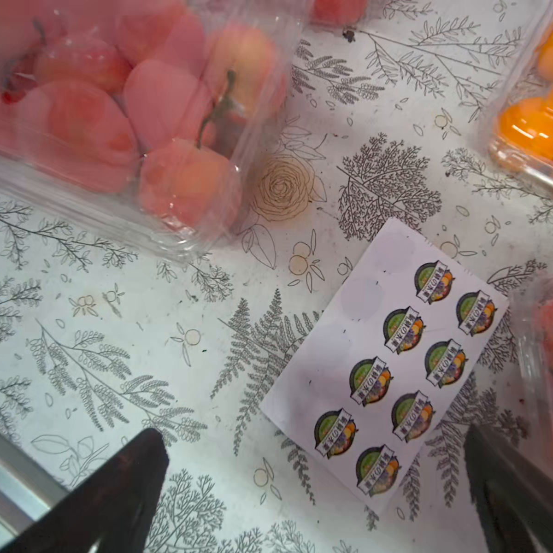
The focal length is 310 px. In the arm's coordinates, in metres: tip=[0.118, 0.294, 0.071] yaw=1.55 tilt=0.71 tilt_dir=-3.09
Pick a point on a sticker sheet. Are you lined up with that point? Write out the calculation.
Sticker sheet: at (370, 383)
Spot straight below the gripper: (322, 412)
Gap right in the picture ≈ 0.024 m
Gap up in the picture ≈ 0.012 m
Picture right, in the arm's axes = (cos(yaw), sin(yaw)) = (cos(1.55), sin(1.55)) = (0.021, 1.000)
Picture up, in the arm's axes = (-sin(yaw), cos(yaw)) = (-1.000, 0.021)
Move = gap right · picture right + gap up · picture up = 0.024 · (0.021, 1.000) + 0.012 · (-1.000, 0.021) = (-0.011, 0.024) m
Goal = tip + move = (0.118, 0.294) + (-0.011, 0.024) = (0.107, 0.318) m
Distance to move = √((-0.011)² + 0.024²) = 0.026 m
Lined up (within 0.02 m)? 0.026 ≥ 0.02, so no
